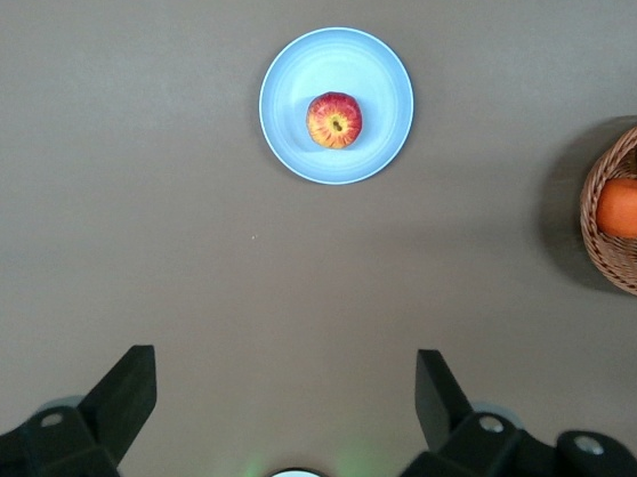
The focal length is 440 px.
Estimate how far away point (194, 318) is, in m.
0.660
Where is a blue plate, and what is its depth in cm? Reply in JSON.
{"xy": [347, 61], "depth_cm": 57.5}
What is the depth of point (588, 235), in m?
0.556
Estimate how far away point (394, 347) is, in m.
0.661
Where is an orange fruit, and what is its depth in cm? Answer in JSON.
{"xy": [631, 203], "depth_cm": 52.8}
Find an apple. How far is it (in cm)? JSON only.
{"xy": [335, 112], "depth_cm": 53.0}
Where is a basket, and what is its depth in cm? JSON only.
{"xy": [626, 260], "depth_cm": 59.9}
